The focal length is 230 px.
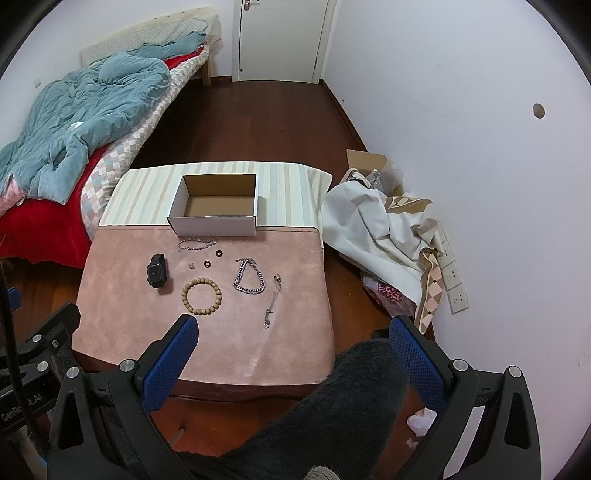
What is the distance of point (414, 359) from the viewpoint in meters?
0.078

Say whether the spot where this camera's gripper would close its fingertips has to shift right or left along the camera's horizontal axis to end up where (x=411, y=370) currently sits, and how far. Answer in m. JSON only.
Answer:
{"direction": "right", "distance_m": 0.050}

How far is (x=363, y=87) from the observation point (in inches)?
47.37

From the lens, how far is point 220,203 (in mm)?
512

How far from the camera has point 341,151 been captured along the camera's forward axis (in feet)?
4.598

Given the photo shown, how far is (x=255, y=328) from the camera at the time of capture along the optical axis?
1.285ft

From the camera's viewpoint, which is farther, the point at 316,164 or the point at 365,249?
the point at 316,164

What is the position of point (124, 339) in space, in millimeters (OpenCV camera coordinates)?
(-335, 177, 333)

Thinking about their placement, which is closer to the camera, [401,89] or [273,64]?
[401,89]

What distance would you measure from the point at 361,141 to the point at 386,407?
1.521 m

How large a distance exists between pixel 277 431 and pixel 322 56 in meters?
2.724

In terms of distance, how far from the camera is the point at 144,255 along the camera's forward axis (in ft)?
1.393

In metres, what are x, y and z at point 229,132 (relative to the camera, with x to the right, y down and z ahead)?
(-0.439, -0.813, 1.368)

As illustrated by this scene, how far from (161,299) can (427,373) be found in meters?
0.451

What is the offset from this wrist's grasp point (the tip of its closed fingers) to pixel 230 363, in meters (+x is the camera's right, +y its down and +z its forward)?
(-0.113, 0.162, 0.224)

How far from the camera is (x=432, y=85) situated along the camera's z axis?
619 mm

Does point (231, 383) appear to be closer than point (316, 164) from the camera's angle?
Yes

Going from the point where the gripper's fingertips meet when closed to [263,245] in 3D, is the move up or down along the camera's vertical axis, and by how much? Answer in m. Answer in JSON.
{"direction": "up", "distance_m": 0.047}

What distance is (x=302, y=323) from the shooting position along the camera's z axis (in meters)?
0.407

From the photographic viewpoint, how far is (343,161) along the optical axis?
1348 mm

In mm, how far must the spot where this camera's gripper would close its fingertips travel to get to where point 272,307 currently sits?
297

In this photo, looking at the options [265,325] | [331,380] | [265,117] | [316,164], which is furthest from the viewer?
[265,117]

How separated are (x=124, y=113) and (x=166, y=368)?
94.4cm

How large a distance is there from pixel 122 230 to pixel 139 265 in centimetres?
12.3

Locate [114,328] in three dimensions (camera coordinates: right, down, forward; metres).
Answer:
(-0.366, 0.158, 0.338)

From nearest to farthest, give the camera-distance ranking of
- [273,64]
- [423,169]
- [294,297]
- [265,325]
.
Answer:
[265,325] → [294,297] → [423,169] → [273,64]

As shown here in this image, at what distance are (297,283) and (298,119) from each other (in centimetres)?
154.1
